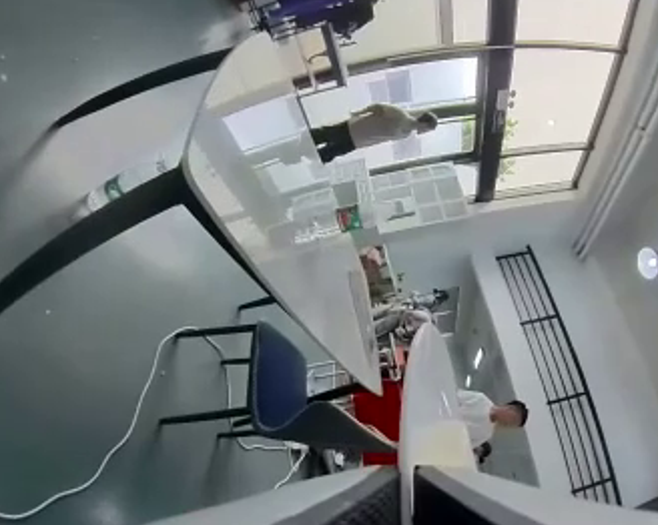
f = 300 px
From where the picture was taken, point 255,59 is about 613 mm away.
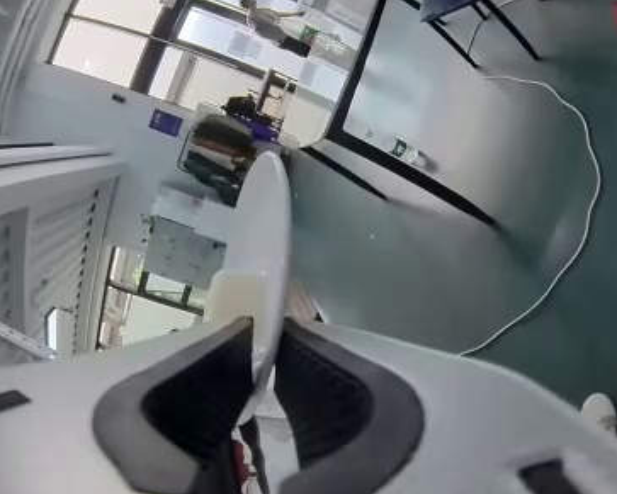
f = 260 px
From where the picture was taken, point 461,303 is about 881 mm away.
